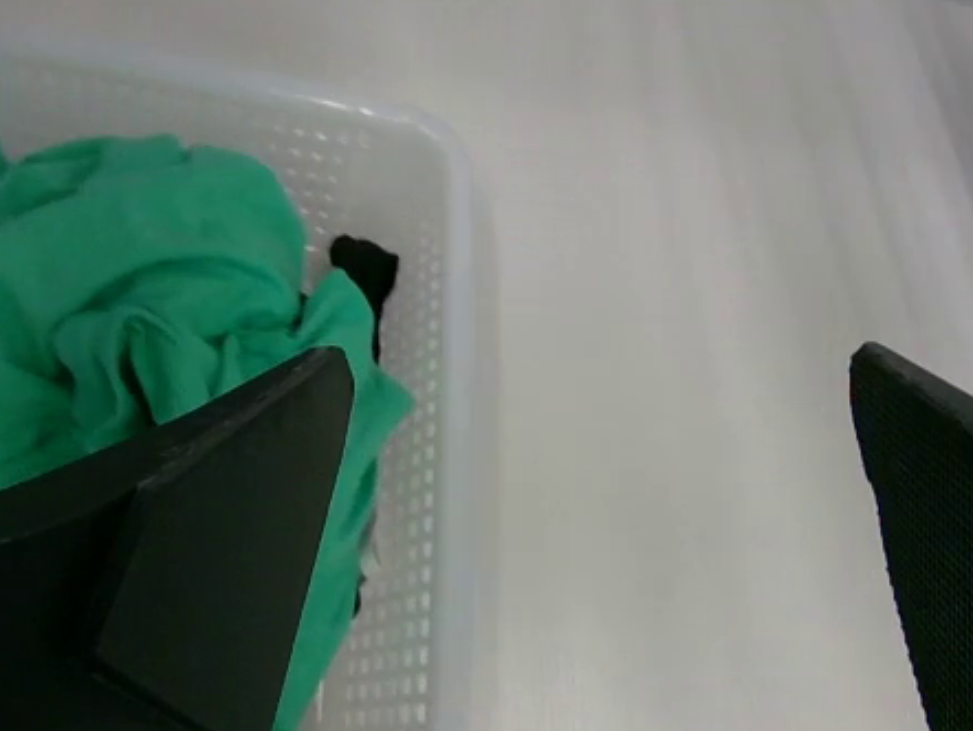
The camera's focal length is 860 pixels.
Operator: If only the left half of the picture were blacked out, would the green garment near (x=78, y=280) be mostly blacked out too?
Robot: Yes
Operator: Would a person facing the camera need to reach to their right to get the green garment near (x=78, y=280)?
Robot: Yes
